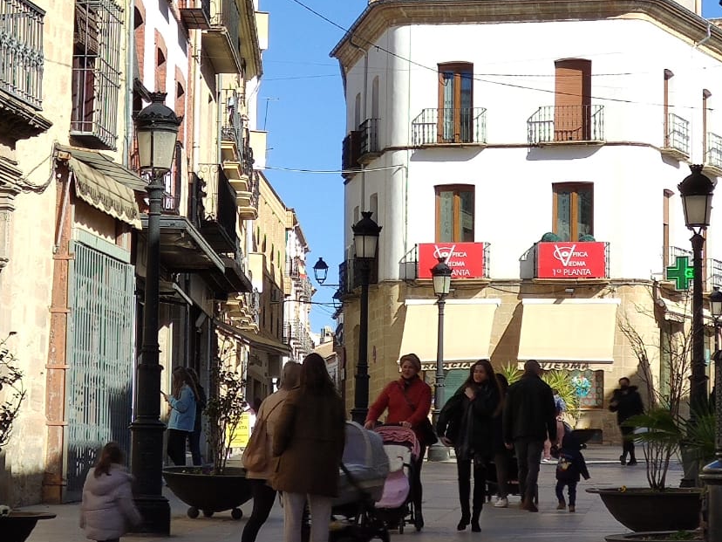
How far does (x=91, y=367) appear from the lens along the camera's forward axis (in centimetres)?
2642

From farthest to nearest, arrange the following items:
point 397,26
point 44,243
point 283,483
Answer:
point 397,26
point 44,243
point 283,483

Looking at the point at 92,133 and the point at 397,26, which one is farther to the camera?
the point at 397,26

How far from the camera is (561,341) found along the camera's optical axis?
57.3 metres

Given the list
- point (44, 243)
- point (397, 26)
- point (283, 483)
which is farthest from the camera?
point (397, 26)

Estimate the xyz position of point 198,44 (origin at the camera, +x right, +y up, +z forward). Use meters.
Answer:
(-3.01, 4.20, 38.03)

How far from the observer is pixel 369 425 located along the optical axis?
1875 cm

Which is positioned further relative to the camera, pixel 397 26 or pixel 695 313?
pixel 397 26

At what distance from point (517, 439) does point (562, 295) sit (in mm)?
35923

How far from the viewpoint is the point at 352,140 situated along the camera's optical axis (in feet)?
209

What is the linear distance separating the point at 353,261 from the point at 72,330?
116 feet

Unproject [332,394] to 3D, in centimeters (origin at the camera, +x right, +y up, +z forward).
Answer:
(-19, -82, 1367)

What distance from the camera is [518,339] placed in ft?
188

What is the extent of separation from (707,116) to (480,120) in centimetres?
770

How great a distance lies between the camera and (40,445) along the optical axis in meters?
24.0

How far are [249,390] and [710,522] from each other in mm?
53884

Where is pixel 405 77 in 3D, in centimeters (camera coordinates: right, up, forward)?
(129, 570, 6068)

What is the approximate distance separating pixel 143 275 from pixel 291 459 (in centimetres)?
1777

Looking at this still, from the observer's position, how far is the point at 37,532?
19060 millimetres

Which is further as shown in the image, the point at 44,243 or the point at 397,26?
the point at 397,26

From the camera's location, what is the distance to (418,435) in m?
20.3

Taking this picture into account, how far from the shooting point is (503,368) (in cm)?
5602

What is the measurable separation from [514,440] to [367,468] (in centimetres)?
772
